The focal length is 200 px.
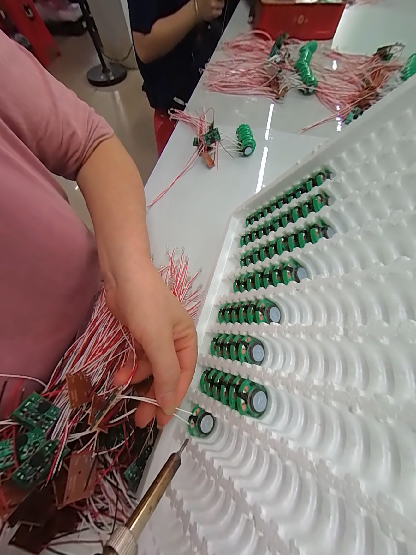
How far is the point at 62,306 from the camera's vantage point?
0.627 ft

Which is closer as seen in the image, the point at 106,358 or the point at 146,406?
the point at 146,406

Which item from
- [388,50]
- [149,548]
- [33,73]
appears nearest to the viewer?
[149,548]

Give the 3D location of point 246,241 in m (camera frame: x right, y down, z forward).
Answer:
(0.046, -0.045, 0.240)

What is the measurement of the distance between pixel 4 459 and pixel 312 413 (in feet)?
0.70

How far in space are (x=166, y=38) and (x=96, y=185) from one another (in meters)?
0.88

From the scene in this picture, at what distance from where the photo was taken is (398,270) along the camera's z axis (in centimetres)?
10.0

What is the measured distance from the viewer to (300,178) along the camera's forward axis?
20.5 centimetres

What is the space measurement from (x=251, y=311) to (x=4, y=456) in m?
0.21

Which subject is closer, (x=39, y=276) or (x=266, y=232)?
(x=39, y=276)

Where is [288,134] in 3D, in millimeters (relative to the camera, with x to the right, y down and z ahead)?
(169, -303, 415)

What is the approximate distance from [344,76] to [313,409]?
0.72 meters

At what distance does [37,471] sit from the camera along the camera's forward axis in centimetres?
14.2

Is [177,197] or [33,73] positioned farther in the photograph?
[177,197]

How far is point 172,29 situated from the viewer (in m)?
0.67

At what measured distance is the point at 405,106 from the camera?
13.8 centimetres

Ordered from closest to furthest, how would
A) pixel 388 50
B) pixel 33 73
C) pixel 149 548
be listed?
pixel 149 548, pixel 33 73, pixel 388 50

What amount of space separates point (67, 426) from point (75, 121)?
0.943ft

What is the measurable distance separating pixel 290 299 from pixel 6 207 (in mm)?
218

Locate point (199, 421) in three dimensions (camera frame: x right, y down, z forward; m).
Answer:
(-0.007, 0.126, 0.172)

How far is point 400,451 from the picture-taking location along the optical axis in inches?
3.39

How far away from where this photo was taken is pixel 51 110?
183 mm

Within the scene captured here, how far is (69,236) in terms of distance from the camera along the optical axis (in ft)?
0.59
